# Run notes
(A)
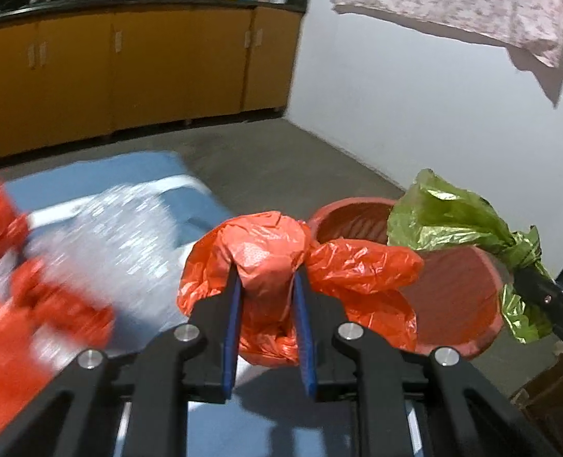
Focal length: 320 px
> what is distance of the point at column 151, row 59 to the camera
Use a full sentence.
The depth at the point at column 151, row 59 is 131.7 cm.
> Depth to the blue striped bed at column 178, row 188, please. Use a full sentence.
The photo places the blue striped bed at column 178, row 188 at a depth of 40.0 cm.
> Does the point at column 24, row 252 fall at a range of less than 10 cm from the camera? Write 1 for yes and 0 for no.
0
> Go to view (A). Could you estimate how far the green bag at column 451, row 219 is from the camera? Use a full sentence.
The green bag at column 451, row 219 sits 20.1 cm from the camera.
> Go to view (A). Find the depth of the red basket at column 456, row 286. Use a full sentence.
The red basket at column 456, row 286 appears at a camera distance of 42.0 cm.
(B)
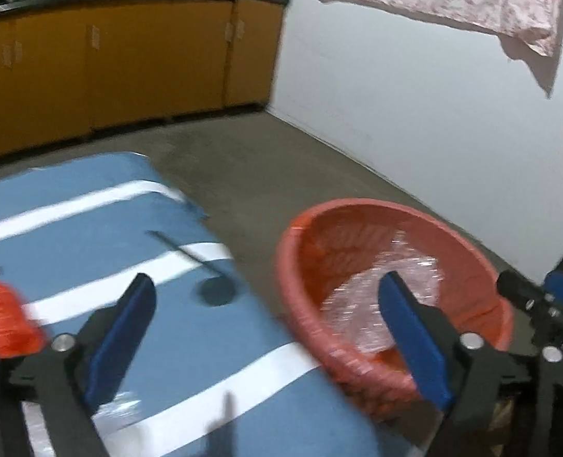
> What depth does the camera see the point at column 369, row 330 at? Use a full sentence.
Measured from the camera, the point at column 369, row 330 is 43.2 cm away.
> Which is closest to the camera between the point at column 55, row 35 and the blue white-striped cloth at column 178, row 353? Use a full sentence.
Weighing the point at column 55, row 35 against the blue white-striped cloth at column 178, row 353 for camera distance, the nearer is the blue white-striped cloth at column 178, row 353.
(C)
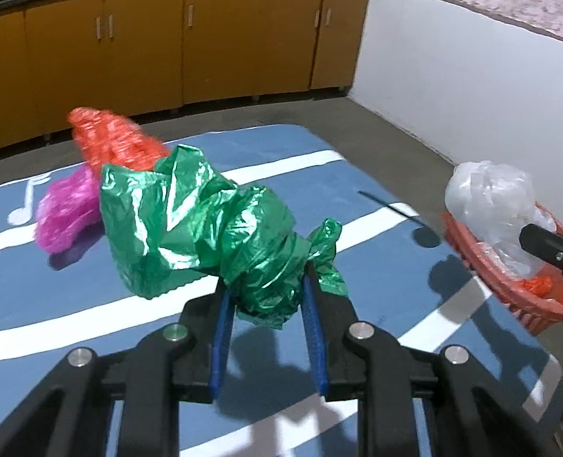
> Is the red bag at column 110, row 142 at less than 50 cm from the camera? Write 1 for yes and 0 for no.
1
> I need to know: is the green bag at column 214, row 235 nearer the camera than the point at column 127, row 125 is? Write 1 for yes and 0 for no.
1
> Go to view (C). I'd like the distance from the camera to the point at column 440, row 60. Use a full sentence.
The depth at the point at column 440, row 60 is 135.2 cm.
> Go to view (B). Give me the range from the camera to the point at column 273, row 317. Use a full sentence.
The photo places the point at column 273, row 317 at a depth of 25.4 cm.
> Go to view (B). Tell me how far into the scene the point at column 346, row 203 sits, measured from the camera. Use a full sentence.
The point at column 346, row 203 has a depth from the camera of 40.4 cm.
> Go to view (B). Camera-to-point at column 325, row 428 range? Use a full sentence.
Seen from the camera, the point at column 325, row 428 lies at a depth of 17.9 cm.
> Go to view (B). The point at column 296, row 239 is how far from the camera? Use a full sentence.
The distance between the camera and the point at column 296, row 239 comes out to 32.8 cm.
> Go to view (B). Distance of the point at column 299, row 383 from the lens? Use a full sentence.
The point at column 299, row 383 lies at roughly 20.5 cm from the camera.
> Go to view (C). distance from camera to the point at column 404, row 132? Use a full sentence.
The point at column 404, row 132 has a depth from the camera of 174.4 cm.
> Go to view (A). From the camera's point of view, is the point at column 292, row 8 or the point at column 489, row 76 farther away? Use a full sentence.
Of the point at column 489, row 76 and the point at column 292, row 8, the camera is farther from the point at column 292, row 8.
